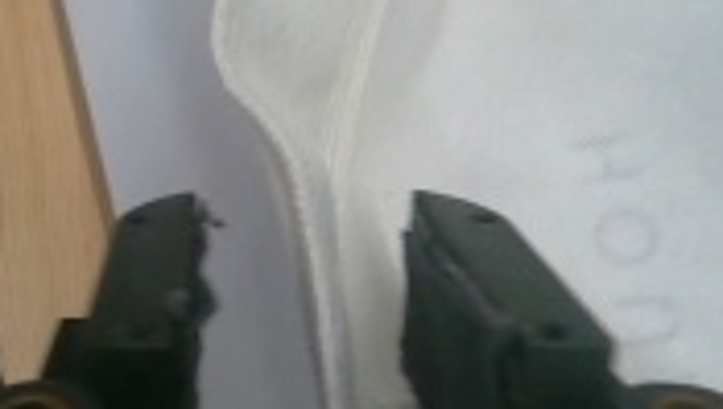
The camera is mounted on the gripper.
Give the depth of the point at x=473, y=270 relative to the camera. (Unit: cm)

8.7 cm

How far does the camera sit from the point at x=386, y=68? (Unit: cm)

12.4 cm

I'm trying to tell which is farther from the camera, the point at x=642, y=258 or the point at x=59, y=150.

the point at x=59, y=150

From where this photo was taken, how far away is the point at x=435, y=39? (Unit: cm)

13.8 cm

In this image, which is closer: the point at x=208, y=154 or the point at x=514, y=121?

the point at x=514, y=121

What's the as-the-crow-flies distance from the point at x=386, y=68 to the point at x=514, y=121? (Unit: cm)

2.1 cm

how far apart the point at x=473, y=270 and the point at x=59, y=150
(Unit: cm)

14.2 cm

